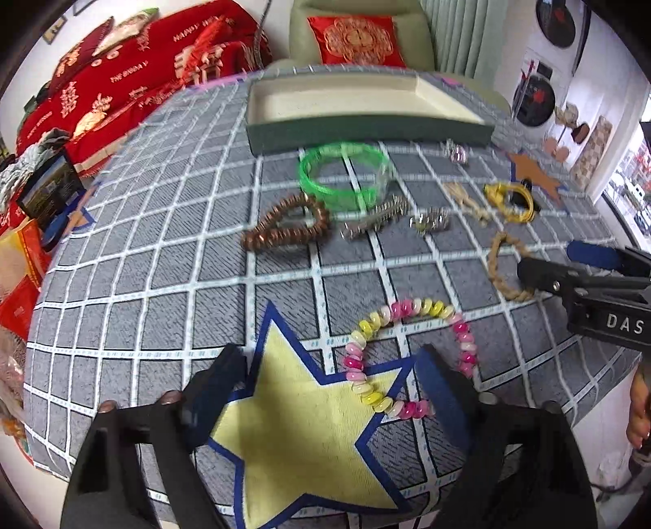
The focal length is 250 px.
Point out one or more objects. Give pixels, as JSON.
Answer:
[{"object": "pink-and-yellow bead bracelet", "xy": [407, 357]}]

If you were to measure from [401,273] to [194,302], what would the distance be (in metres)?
0.125

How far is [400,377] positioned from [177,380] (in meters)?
0.118

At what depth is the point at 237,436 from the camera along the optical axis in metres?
0.098

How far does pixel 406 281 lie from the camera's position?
143mm

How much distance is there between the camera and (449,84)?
438mm

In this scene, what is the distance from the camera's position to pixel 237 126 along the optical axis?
254 mm

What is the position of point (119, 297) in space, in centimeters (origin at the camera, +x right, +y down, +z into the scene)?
(-15.0, 1.4, 13.4)

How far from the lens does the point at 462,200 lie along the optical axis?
183 millimetres

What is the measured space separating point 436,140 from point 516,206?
113 mm

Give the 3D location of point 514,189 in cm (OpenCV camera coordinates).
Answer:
(18.0, -8.6, 18.3)

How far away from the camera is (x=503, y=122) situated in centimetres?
32.6

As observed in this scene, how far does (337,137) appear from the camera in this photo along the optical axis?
0.693 ft

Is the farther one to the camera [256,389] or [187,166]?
[187,166]

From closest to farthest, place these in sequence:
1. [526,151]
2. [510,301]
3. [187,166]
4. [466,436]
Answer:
1. [466,436]
2. [510,301]
3. [187,166]
4. [526,151]

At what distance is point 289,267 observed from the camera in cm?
14.7

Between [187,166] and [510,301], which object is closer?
[510,301]

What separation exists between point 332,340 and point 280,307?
0.034 m
